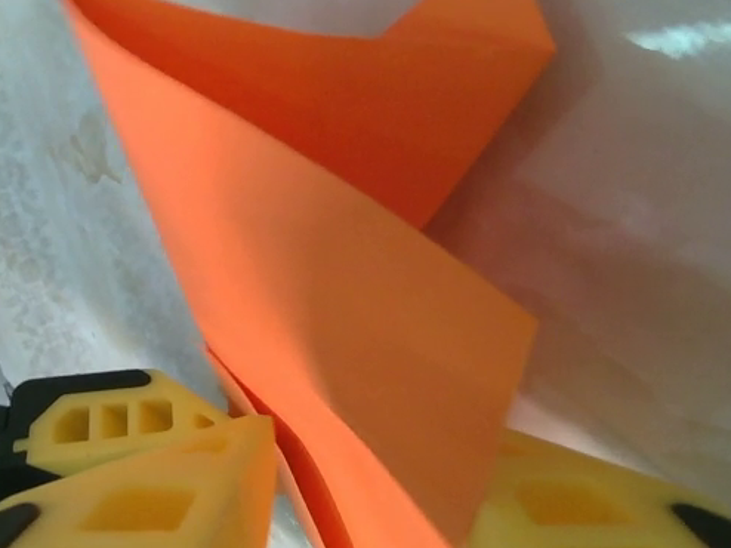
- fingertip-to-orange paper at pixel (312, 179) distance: 5.1 centimetres
